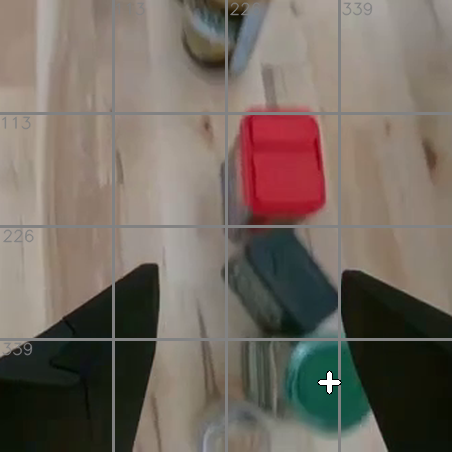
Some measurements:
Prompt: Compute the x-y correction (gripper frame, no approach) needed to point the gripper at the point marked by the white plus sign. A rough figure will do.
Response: right: 43 mm, down: 88 mm

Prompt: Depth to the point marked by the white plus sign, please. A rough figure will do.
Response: about 201 mm

